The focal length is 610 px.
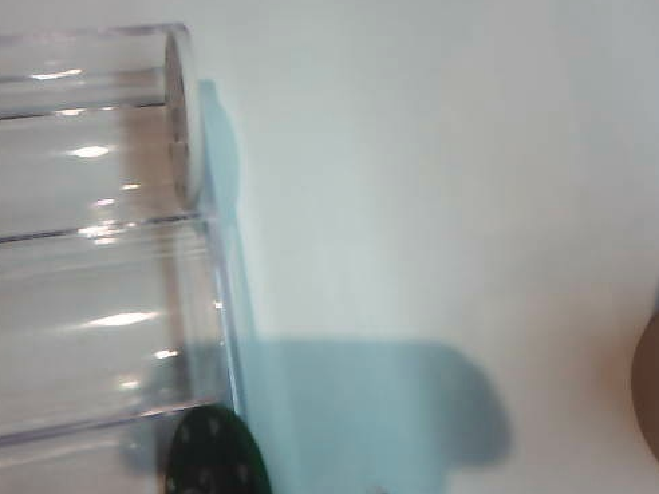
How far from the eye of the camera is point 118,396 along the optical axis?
0.135 m

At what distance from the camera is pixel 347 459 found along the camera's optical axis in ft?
0.449

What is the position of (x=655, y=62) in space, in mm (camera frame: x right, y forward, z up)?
(101, 189, 57)

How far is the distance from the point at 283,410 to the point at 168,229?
5.2 cm

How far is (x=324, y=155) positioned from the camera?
0.163 metres

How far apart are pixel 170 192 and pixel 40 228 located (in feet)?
0.101

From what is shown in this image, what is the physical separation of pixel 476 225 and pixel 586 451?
6.2 centimetres

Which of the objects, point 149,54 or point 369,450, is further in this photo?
point 149,54

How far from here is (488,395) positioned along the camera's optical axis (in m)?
0.146

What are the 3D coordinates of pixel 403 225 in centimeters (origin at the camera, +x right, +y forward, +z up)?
(2.0, 15.9, 0.6)

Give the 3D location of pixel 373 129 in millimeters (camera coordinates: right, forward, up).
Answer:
(12, 168, 32)

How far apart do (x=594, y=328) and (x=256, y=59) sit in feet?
0.380

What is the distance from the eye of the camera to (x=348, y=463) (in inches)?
5.38

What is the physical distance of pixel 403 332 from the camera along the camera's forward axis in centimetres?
14.9

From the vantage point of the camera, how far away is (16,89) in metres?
0.158

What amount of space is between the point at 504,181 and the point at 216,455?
0.107m

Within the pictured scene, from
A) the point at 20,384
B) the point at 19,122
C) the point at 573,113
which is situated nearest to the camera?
the point at 20,384

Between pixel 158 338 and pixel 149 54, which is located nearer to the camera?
pixel 158 338

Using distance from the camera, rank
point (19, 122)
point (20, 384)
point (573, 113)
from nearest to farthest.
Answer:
point (20, 384)
point (19, 122)
point (573, 113)

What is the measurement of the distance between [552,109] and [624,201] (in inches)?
1.32

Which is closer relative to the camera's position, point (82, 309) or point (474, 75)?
point (82, 309)

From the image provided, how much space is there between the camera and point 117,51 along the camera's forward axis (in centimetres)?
16.7

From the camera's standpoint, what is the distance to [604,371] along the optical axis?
0.152 metres
